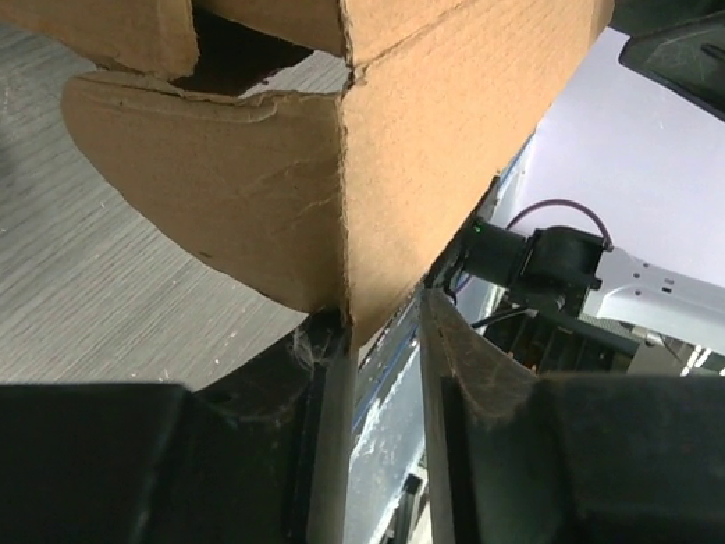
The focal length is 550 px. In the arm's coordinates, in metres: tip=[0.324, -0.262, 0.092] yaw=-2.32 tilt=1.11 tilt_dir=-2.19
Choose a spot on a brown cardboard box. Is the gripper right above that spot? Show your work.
Brown cardboard box: at (461, 0)
Spot straight below the gripper: (163, 198)
Offset right in the image ≈ 0.020 m
Offset up in the image ≈ 0.072 m
Image right, in the arm's axes = (cos(yaw), sin(yaw)) = (cos(-2.32), sin(-2.32)) = (-0.681, -0.732)
Image up, in the arm's axes = (-sin(yaw), cos(yaw)) = (0.732, -0.681)
Move = offset right × image right + offset up × image up = 0.020 × (-0.681, -0.732) + 0.072 × (0.732, -0.681) = (0.039, -0.064) m
Target = tip + move = (0.324, -0.262) + (0.039, -0.064) = (0.363, -0.326) m
Distance to move = √(0.039² + (-0.064)²) = 0.075 m
Lined up (within 0.02 m)? 0.075 ≥ 0.02, so no
